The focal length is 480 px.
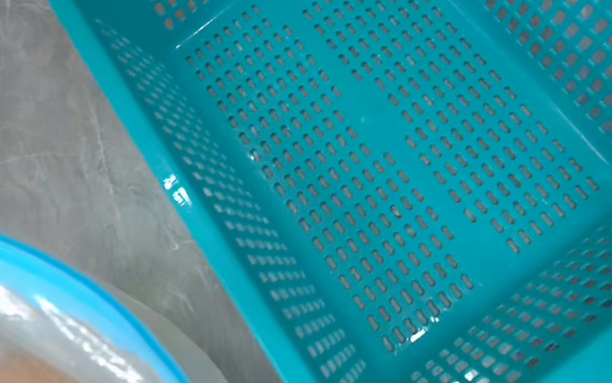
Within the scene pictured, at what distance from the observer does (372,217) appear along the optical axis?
0.328 meters

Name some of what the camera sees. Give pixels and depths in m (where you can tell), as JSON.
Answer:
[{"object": "teal basket", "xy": [426, 131], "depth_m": 0.340}, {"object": "blue zipper", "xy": [54, 273]}]

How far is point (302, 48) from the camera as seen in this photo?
370 millimetres

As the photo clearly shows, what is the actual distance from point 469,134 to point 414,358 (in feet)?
0.472

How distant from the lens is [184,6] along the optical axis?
0.365 m

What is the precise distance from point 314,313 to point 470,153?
0.152 metres

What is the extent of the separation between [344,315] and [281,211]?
0.078 metres

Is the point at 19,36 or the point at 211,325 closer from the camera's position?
the point at 211,325

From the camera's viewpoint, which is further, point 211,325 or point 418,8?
point 418,8

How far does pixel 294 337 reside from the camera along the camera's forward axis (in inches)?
8.64

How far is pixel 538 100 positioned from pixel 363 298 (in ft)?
0.562

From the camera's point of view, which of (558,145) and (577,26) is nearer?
(577,26)

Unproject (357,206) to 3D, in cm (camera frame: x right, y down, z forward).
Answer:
(3.4, 1.0, 33.4)

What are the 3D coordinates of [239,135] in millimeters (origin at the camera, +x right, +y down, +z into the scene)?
(-50, -37, 355)

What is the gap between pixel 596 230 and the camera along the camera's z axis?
30.3 centimetres

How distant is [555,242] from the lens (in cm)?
31.2

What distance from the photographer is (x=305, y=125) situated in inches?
13.79

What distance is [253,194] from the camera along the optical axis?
1.113 ft
